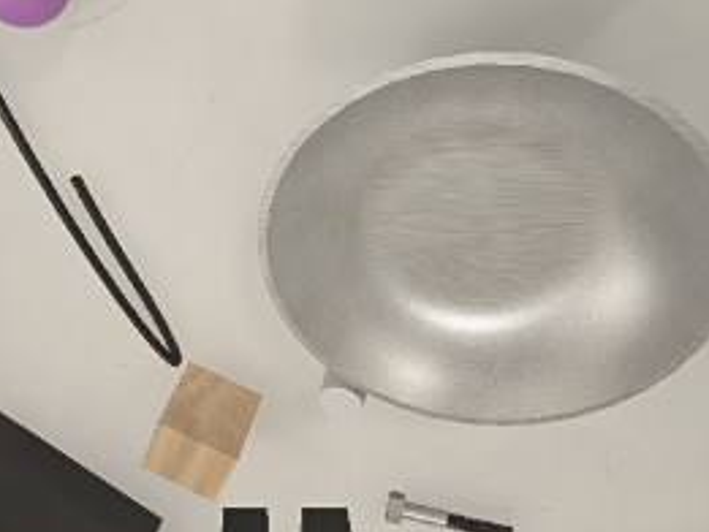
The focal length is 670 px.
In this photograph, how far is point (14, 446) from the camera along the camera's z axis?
1.158ft

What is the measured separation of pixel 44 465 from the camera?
1.177 ft

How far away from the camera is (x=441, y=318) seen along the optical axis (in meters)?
0.26

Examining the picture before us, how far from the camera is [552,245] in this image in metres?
0.23

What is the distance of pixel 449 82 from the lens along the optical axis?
0.626ft

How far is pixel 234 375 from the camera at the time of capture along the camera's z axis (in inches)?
11.95

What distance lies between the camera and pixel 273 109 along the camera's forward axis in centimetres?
22.2

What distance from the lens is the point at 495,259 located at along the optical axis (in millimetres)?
238
